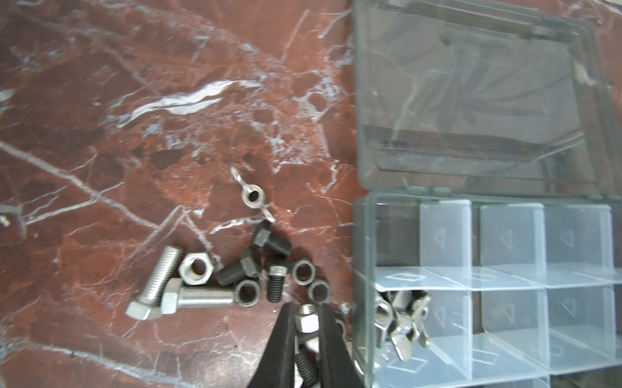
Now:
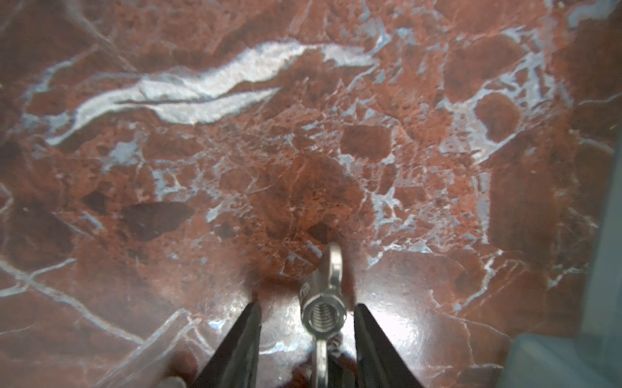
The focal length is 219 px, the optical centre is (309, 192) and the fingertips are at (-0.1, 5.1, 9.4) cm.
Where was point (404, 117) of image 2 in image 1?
[278, 105]
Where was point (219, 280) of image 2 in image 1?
[199, 187]
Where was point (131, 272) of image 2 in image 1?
[153, 187]
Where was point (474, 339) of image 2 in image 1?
[337, 209]
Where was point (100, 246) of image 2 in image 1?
[138, 174]
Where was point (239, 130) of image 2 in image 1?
[206, 115]
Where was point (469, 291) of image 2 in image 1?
[327, 182]
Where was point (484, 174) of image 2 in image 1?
[319, 125]
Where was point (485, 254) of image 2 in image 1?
[329, 162]
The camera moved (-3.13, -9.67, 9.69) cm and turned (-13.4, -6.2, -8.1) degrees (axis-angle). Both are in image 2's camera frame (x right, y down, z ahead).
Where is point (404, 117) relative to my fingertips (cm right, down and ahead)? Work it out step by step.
Same point in image 1: (278, 105)
Lens distortion: small
Corrected for the turn = (278, 105) rotated by (13.4, 6.2, 8.1) degrees = (317, 37)
Disparity in x = 317 - 404 = -87 px
Pixels from centre = 317 - 309 = 8 px
Depth = (focal length × move right - pixels from centre × move ahead) / disparity = (219 × (-3.13) - 8 × 9.69) / (-87) = (-685.47 - 77.52) / (-87) = -762.99 / (-87) = 8.8 cm
Right of the camera ≈ 3.8 cm
Down from the camera ≈ -2.8 cm
From the fingertips = (right, down, depth) - fingertips = (3.8, -2.8, 8.8) - (-0.1, 5.1, 9.4) = (3.9, -7.9, -0.6) cm
Between the fingers? no
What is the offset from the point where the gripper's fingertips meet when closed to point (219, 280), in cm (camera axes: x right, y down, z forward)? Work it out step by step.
Same point in image 1: (199, 187)
Lens distortion: small
Corrected for the turn = (199, 187) rotated by (13.4, 6.2, 8.1) degrees = (229, 122)
Disparity in y = 122 - 280 = -158 px
Pixels from centre = 122 - 192 = -70 px
Depth = (focal length × move down - pixels from centre × move ahead) / disparity = (219 × (-9.67) - (-70) × 9.69) / (-158) = (-2117.73 - (-678.3)) / (-158) = -1439.43 / (-158) = 9.1 cm
Right of the camera ≈ -3.8 cm
Down from the camera ≈ 3.4 cm
From the fingertips = (right, down, depth) - fingertips = (-3.8, 3.4, 9.1) - (-0.1, 5.1, 9.4) = (-3.7, -1.7, -0.3) cm
Between the fingers? maybe
